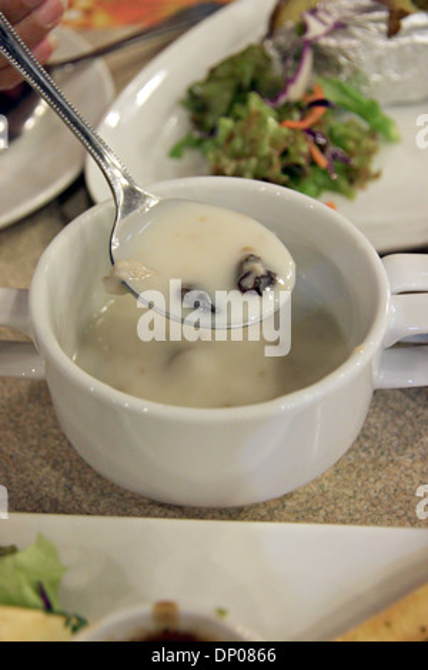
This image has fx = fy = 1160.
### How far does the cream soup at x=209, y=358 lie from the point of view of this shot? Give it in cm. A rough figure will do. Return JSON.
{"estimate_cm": 39}

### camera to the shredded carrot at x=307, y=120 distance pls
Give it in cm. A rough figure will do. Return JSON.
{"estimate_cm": 57}

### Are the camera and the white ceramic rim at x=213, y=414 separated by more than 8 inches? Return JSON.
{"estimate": true}

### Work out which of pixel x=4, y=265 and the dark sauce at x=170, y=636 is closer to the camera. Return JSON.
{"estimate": "dark sauce at x=170, y=636"}

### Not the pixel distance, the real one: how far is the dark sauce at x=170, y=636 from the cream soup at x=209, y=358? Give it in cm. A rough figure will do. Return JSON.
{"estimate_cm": 10}

